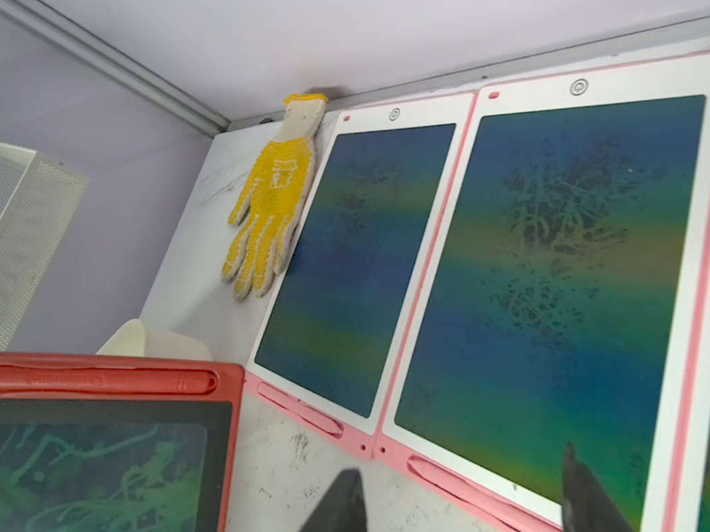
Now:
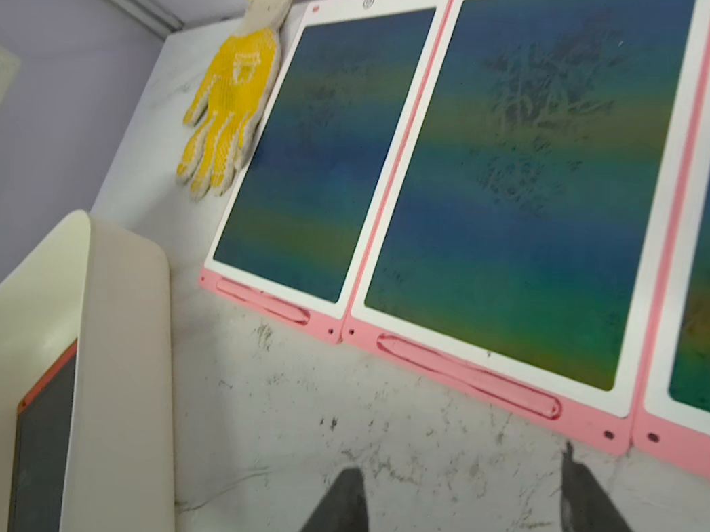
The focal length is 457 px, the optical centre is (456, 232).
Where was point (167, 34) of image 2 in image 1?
[215, 133]
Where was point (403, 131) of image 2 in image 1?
[428, 246]
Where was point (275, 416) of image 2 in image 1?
hidden
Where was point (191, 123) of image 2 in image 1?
[235, 224]
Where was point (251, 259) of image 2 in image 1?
[289, 365]
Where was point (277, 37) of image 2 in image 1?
[312, 144]
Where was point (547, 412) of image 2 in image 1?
out of view
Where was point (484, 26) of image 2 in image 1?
[501, 144]
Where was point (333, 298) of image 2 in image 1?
[365, 413]
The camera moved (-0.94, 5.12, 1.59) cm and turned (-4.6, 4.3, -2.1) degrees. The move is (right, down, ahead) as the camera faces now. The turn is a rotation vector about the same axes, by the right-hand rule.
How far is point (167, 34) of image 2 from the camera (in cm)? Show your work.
Match in image 1: (215, 133)
Lens distortion: small, but non-square pixels can throw off triangulation
Depth ≈ 67.8 cm
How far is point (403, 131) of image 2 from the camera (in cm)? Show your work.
Match in image 1: (428, 246)
Lens distortion: small, but non-square pixels can throw off triangulation
Depth ≈ 35.2 cm
